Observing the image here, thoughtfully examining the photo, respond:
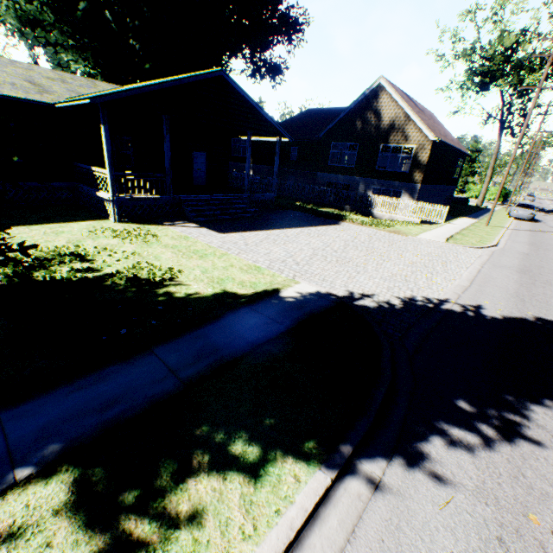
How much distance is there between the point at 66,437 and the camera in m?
3.01

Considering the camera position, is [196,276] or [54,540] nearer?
[54,540]

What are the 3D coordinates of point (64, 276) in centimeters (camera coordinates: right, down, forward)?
(-509, 1, 663)

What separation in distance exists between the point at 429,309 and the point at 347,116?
24.4 m

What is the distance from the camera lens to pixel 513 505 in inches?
115

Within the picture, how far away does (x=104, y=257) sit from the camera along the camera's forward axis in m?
8.12

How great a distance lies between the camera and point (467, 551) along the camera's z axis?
2.51m

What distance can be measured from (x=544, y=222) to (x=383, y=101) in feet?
69.6

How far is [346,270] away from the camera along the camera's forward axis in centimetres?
904

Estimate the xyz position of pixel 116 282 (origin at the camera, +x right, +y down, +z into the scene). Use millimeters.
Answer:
(-3872, 136, 6680)

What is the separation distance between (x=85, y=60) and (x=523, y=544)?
1280 inches

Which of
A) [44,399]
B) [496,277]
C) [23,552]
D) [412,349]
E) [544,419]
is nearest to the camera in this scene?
[23,552]

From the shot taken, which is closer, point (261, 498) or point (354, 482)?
point (261, 498)

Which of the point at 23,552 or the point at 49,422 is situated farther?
the point at 49,422

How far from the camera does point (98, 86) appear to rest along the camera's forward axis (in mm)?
16703

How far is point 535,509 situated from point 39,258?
422 inches

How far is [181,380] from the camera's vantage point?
12.9 ft

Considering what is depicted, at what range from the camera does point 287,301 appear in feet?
21.1

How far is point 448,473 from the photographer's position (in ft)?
10.4

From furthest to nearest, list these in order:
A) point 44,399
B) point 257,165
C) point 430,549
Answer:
point 257,165 → point 44,399 → point 430,549

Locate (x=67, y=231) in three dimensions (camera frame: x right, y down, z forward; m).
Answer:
(-7.72, -1.68, 10.23)

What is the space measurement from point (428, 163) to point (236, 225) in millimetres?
18324

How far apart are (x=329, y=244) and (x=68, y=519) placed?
36.4ft
